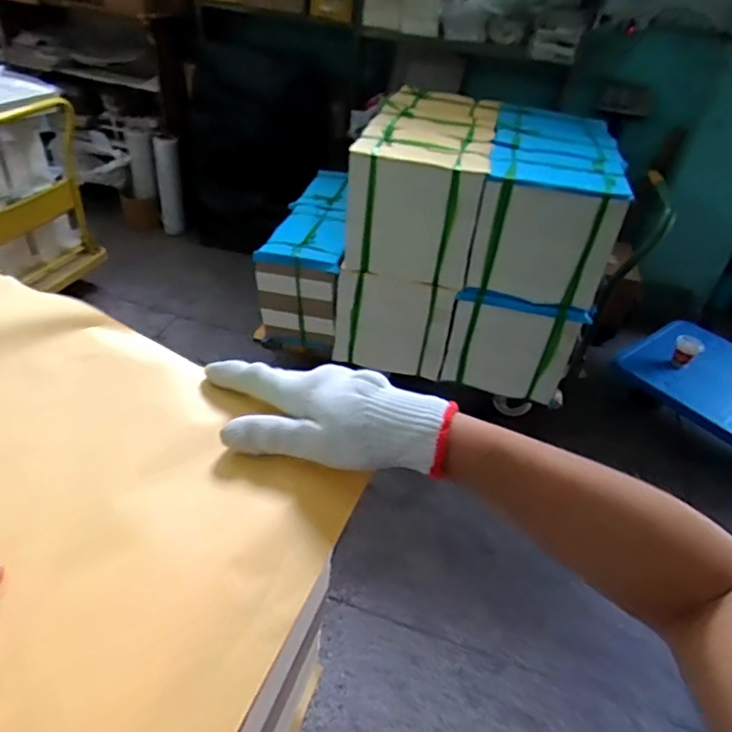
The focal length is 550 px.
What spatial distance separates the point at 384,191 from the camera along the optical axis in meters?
1.61

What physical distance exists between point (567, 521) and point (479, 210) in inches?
50.87

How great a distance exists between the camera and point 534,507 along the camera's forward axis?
0.36 meters

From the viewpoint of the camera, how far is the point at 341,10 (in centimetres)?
231.6

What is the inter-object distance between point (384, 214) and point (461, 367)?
22.30 inches

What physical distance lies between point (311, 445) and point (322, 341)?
157.0 cm

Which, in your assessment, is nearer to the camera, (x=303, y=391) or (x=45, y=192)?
(x=303, y=391)

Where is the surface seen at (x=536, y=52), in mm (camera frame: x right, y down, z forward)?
(636, -1172, 2069)

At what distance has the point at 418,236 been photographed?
163.5 centimetres

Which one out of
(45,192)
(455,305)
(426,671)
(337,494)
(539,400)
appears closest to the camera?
(337,494)

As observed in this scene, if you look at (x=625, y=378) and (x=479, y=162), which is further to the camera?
(x=625, y=378)

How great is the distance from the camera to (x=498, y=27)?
2161mm

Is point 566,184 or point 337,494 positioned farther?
point 566,184

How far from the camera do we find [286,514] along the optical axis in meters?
0.32

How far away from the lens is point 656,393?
216.3cm

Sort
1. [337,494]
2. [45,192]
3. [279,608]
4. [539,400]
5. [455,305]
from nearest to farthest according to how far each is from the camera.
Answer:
[279,608] → [337,494] → [455,305] → [539,400] → [45,192]

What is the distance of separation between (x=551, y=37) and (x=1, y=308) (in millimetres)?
2210

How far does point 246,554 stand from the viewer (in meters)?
0.30

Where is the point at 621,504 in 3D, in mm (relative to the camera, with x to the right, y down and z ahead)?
(153, 83, 332)

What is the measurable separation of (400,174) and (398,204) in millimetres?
88

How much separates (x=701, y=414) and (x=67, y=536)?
2267mm

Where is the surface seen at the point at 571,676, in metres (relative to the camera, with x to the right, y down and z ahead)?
(0.523, 0.791, 1.410)

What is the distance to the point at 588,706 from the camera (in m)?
1.37
